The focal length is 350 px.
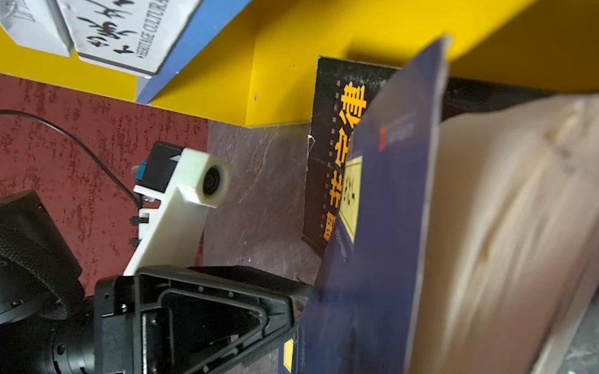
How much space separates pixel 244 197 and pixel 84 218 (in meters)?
0.344

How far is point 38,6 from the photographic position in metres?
0.151

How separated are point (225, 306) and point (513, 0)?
204 mm

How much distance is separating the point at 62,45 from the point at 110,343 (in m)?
0.144

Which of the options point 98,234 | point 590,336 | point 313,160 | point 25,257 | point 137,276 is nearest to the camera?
point 590,336

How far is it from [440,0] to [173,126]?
69.7 centimetres

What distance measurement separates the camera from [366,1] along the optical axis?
0.269 meters

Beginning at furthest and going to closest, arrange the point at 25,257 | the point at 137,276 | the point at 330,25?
the point at 330,25
the point at 25,257
the point at 137,276

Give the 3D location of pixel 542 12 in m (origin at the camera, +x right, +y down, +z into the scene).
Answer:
(0.109, -0.073, 0.143)

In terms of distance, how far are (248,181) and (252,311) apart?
336 mm

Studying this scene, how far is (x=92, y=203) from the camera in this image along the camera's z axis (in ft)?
2.295

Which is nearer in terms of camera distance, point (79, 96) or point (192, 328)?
point (192, 328)

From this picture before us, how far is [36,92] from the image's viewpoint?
0.711 m

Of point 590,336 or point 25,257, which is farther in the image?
point 25,257

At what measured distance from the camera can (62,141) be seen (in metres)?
0.705

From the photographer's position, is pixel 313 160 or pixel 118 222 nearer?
pixel 313 160

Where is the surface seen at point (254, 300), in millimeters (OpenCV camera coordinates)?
(-21, 54, 182)

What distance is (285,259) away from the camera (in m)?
0.384

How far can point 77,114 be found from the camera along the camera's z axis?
0.730 metres

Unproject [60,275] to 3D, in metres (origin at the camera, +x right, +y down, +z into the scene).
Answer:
(-0.144, 0.052, 0.240)

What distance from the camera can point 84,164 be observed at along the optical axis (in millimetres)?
712

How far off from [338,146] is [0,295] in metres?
0.217

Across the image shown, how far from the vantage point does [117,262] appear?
691mm
